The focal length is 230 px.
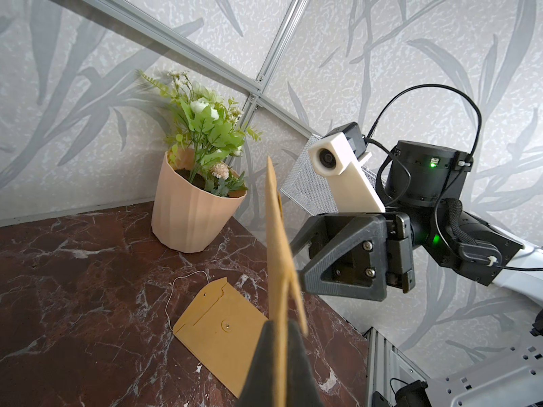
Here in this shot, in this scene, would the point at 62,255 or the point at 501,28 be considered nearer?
the point at 62,255

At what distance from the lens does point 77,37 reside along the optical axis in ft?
1.237

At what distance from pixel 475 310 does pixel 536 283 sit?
45.4 cm

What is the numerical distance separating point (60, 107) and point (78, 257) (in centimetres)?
25.2

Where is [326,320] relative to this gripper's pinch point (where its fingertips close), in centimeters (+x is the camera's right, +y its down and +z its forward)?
(15.3, 26.0, 54.6)

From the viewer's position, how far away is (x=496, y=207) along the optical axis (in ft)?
1.807

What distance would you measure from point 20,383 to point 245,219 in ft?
2.142

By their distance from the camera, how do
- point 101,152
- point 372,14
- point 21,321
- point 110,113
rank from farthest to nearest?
point 372,14 → point 101,152 → point 110,113 → point 21,321

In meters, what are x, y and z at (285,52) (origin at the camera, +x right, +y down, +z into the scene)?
(0.047, -0.457, 0.733)

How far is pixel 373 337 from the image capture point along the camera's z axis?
2.236 feet

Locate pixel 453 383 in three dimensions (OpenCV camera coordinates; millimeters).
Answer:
(303, 280, 366)

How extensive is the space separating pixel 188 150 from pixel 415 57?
63.0 centimetres

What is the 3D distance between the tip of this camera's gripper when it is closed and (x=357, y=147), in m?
0.172

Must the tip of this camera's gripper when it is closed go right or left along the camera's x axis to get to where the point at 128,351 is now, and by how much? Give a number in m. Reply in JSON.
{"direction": "left", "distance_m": 0.222}

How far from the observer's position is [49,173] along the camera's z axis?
458mm

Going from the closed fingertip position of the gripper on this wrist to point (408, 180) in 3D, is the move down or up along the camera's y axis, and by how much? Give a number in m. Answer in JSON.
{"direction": "up", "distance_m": 0.073}

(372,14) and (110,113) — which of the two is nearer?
(110,113)

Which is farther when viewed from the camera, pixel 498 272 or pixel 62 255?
pixel 62 255

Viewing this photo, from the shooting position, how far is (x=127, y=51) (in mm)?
440

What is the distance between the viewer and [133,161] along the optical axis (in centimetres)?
58.8

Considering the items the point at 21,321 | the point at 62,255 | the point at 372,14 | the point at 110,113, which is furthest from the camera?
the point at 372,14

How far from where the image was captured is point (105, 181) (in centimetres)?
55.8

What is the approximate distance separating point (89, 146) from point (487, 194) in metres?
0.932

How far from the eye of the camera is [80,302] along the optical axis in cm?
38.0

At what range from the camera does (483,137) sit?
0.544 metres

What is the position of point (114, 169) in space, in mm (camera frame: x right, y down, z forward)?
(-372, -77, 559)

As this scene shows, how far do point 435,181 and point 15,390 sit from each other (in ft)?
1.718
